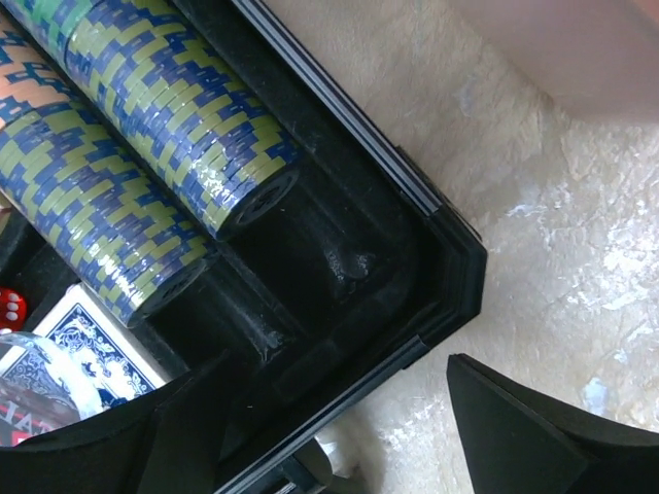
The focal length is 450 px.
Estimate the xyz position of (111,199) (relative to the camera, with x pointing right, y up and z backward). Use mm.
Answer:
(-65, 14, -136)

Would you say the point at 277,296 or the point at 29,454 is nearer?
the point at 29,454

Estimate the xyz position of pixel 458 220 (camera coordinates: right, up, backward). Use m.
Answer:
(0.032, 0.006, -0.109)

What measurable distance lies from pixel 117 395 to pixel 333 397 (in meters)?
0.086

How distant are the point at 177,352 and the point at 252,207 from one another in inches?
2.59

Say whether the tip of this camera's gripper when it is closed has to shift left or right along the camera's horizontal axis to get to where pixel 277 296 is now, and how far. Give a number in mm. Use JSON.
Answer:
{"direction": "left", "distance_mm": 21}

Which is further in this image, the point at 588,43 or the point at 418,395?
the point at 418,395

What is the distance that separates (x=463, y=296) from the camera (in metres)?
0.111

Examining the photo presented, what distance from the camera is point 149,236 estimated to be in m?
0.136

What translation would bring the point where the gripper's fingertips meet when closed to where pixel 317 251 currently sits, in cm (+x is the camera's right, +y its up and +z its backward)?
(-0.8, 3.6, -1.2)

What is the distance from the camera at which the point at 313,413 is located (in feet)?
0.425

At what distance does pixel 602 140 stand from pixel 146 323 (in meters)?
0.169

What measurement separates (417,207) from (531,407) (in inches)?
2.04

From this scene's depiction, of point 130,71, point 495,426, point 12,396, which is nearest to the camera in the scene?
point 495,426

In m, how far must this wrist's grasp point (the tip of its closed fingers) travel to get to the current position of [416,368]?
0.040

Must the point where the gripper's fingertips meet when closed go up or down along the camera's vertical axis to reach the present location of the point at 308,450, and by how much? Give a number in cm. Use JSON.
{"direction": "down", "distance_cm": 2.9}

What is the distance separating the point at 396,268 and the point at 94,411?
0.124 meters

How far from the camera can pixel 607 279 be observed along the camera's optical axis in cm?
15.1

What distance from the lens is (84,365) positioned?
16.5 cm

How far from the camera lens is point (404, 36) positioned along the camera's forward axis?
5.98 inches

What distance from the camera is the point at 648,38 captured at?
5.33 inches

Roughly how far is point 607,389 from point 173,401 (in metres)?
0.148

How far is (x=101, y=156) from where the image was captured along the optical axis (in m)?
0.141

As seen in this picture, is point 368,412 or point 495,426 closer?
point 495,426

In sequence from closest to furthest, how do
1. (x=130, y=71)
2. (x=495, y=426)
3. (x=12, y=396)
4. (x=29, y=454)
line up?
(x=29, y=454) → (x=495, y=426) → (x=130, y=71) → (x=12, y=396)

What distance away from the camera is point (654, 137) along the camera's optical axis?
0.141 metres

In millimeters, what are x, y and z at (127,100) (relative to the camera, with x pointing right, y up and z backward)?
(-56, 40, -125)
